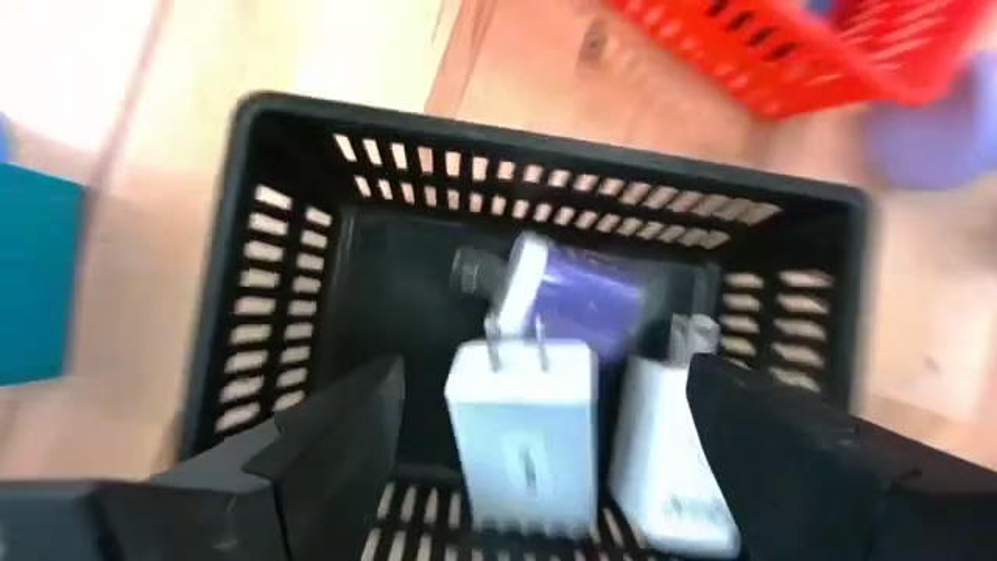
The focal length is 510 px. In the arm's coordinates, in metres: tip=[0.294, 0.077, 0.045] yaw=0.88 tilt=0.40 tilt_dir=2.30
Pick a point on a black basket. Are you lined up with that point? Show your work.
Black basket: pixel (282, 314)
Going straight down, the gripper lands at: (535, 361)
Gap right in the picture: about -0.069 m
Gap up in the picture: about 0.013 m
Picture right, in the arm's axes = (cos(yaw), sin(yaw)) = (cos(0.88), sin(0.88)) = (0.637, 0.771)
Picture up, in the arm's axes = (-sin(yaw), cos(yaw)) = (-0.771, 0.637)
Move = gap right * picture right + gap up * picture up = -0.069 * (0.637, 0.771) + 0.013 * (-0.771, 0.637) = (-0.054, -0.045) m
New position = tip + move = (0.294, 0.077) + (-0.054, -0.045) = (0.240, 0.032) m
Length of the move = sqrt((-0.054)^2 + (-0.045)^2) = 0.070 m
Lined up (within 0.02 m)? 0.070 >= 0.02, so no
